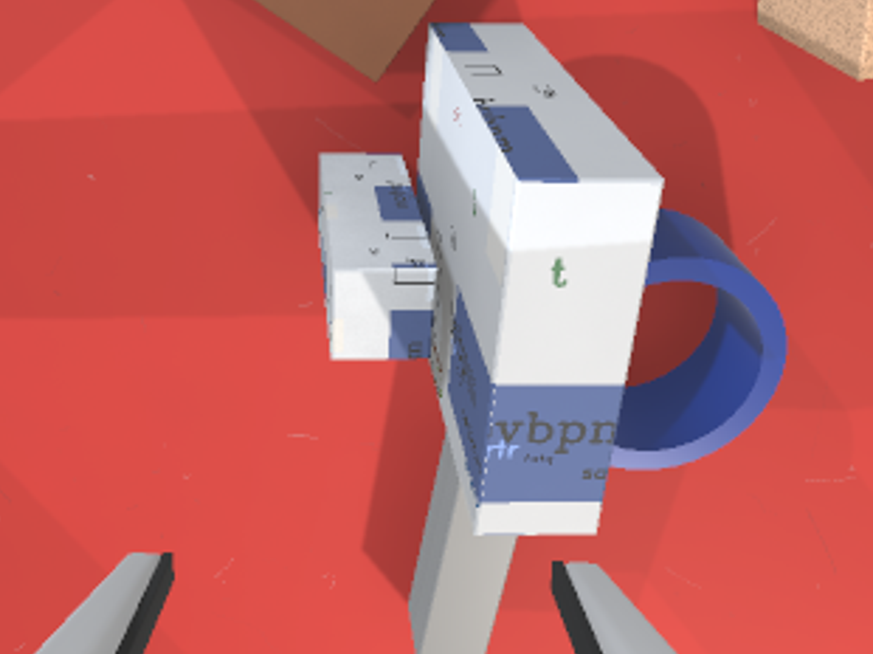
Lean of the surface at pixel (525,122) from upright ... 0°
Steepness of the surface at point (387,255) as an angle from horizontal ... 89°
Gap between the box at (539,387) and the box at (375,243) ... 0.7cm
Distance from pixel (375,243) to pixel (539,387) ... 8.4cm
